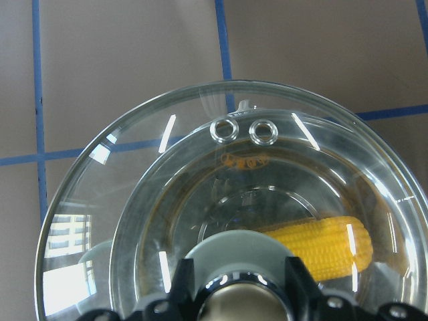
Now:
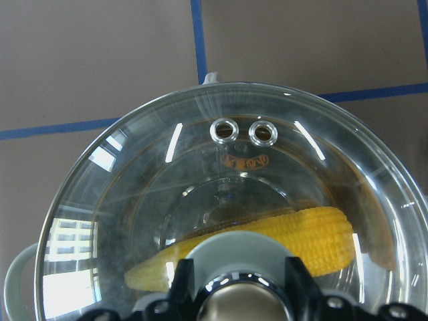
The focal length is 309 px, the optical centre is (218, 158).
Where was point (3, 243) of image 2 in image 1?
hidden
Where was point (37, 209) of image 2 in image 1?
hidden
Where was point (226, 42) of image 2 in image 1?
[250, 67]
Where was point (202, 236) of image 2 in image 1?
hidden
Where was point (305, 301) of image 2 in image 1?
on the gripper
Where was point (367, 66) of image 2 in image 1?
[379, 88]
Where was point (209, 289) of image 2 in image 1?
moved
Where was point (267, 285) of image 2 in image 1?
moved
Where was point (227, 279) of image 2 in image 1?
moved
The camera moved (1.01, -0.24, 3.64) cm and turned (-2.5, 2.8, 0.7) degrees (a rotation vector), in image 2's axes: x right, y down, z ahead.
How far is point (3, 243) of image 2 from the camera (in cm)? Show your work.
Match in image 1: hidden, so can't triangulate
Depth ≈ 32.7 cm
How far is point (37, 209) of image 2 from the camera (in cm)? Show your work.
Match in image 1: hidden, so can't triangulate
Depth ≈ 32.7 cm
